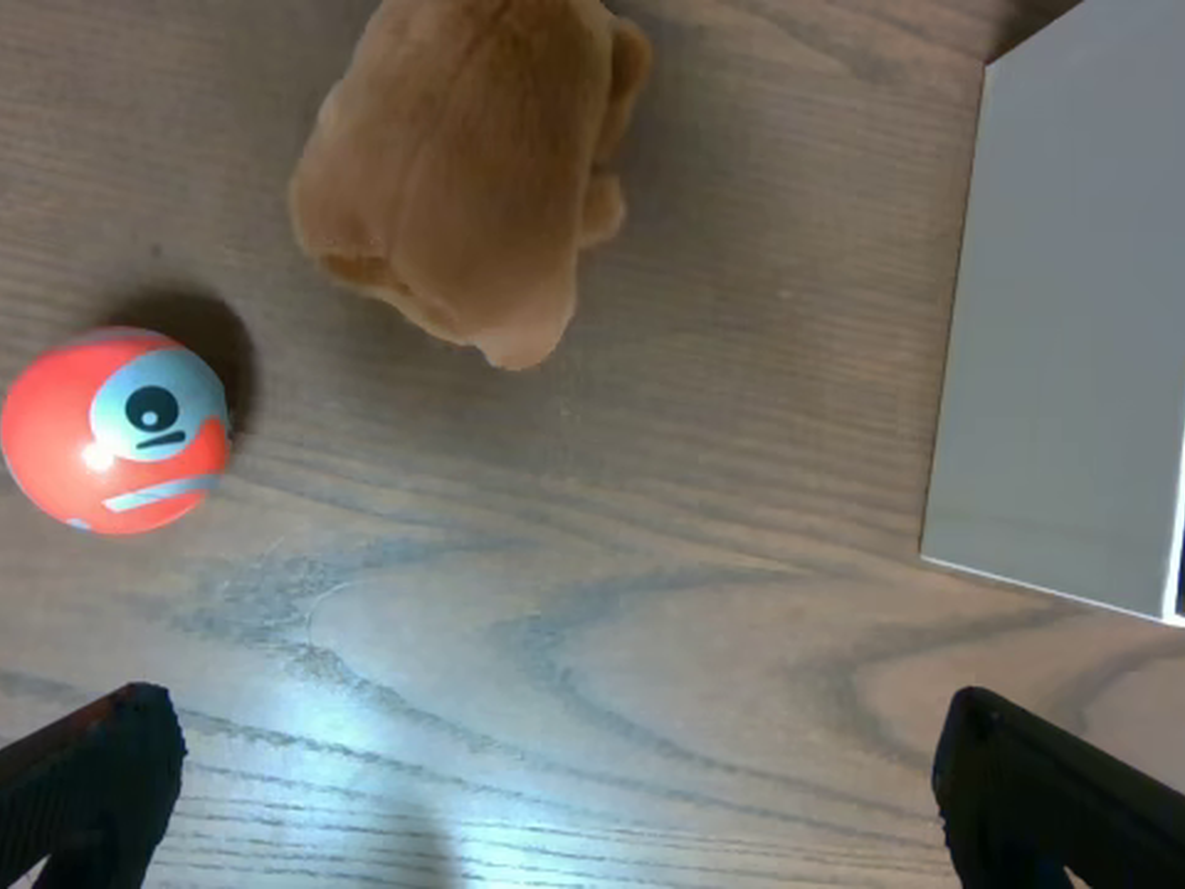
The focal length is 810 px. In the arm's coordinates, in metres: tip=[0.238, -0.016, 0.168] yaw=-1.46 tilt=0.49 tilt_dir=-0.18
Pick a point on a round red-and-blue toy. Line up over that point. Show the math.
Round red-and-blue toy: pixel (114, 406)
Spot straight below the gripper: (468, 546)
Error right in the picture ≈ -0.095 m
Error up in the picture ≈ 0.044 m
Picture right, in the arm's axes = (cos(yaw), sin(yaw)) = (cos(-1.46), sin(-1.46)) = (0.111, -0.994)
Picture up, in the arm's axes = (-sin(yaw), cos(yaw)) = (0.994, 0.111)
Move = error right × picture right + error up × picture up = -0.095 × (0.111, -0.994) + 0.044 × (0.994, 0.111) = (0.033, 0.099) m
Goal = tip + move = (0.238, -0.016) + (0.033, 0.099) = (0.271, 0.083) m
Distance to move = √(0.033² + 0.099²) = 0.104 m
Lined up before the move (within 0.02 m)? 0.104 ≥ 0.02, so no
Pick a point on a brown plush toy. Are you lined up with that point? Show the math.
Brown plush toy: pixel (455, 196)
Spot straight below the gripper: (468, 546)
Error right in the picture ≈ -0.008 m
Error up in the picture ≈ 0.097 m
Picture right, in the arm's axes = (cos(yaw), sin(yaw)) = (cos(-1.46), sin(-1.46)) = (0.111, -0.994)
Picture up, in the arm's axes = (-sin(yaw), cos(yaw)) = (0.994, 0.111)
Move = error right × picture right + error up × picture up = -0.008 × (0.111, -0.994) + 0.097 × (0.994, 0.111) = (0.096, 0.019) m
Goal = tip + move = (0.238, -0.016) + (0.096, 0.019) = (0.334, 0.003) m
Distance to move = √(0.096² + 0.019²) = 0.098 m
Lined up (within 0.02 m)? 0.098 ≥ 0.02, so no
